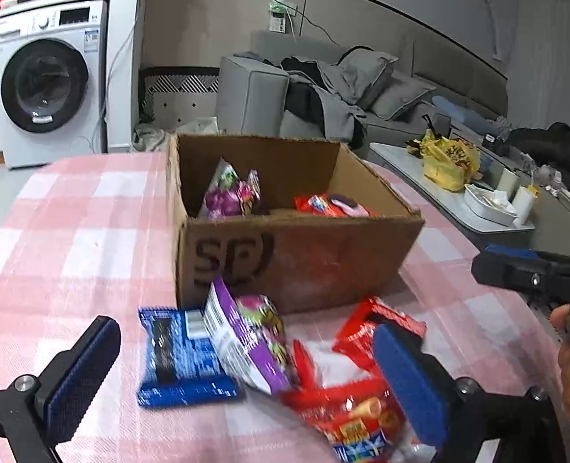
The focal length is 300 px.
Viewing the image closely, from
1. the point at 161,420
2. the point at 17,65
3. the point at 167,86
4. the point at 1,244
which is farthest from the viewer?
the point at 167,86

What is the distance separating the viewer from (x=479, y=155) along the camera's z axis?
4.847 ft

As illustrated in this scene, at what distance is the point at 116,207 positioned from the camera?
17.47 inches

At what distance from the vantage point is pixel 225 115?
2.115m

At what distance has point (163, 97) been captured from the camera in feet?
7.489

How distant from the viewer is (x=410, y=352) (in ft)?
0.299

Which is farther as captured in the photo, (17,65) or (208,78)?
(208,78)

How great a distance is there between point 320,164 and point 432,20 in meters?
3.477

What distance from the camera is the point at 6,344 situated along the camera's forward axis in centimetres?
20.0

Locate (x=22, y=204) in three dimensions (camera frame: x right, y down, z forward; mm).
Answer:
(-465, -51, 389)

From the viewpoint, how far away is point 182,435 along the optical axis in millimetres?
202

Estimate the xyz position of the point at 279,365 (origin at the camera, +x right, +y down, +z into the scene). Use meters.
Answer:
(-0.002, 0.092, 0.195)

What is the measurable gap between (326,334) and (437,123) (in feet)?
8.432

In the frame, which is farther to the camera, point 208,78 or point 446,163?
point 208,78

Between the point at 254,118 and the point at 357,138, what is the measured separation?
74.6 cm

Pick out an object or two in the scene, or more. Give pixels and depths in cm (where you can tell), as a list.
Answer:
- blue packet (181, 360): 23.2 cm
- purple packet (250, 347): 20.0 cm
- purple bag (229, 194): 35.6 cm
- cardboard box (294, 263): 28.9 cm
- red pack (328, 207)
- red packet (353, 425): 19.3 cm

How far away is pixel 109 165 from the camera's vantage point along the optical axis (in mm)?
559

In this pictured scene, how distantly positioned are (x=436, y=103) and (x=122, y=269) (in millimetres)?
3217
